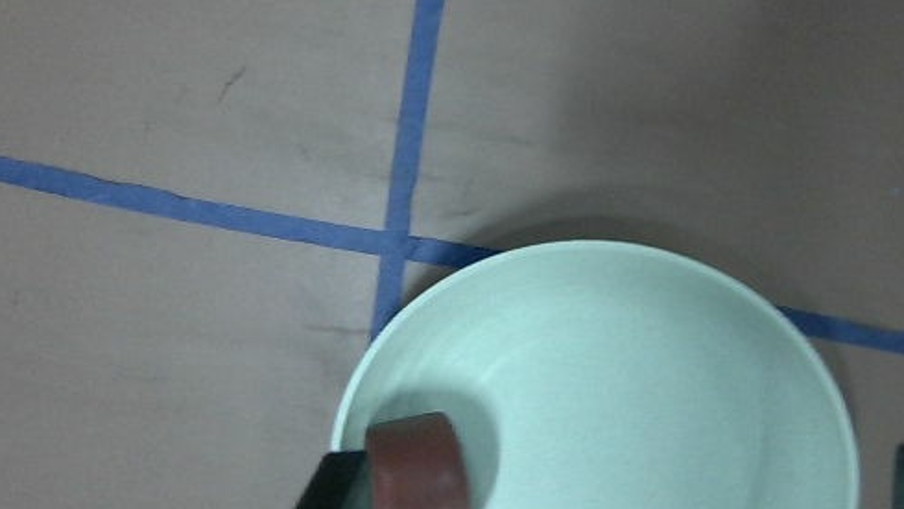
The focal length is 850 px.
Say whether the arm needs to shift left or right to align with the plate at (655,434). right
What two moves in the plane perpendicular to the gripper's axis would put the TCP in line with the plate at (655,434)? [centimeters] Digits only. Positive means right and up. (2.5, -7.0)
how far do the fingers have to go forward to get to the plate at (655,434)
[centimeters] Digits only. 17.3
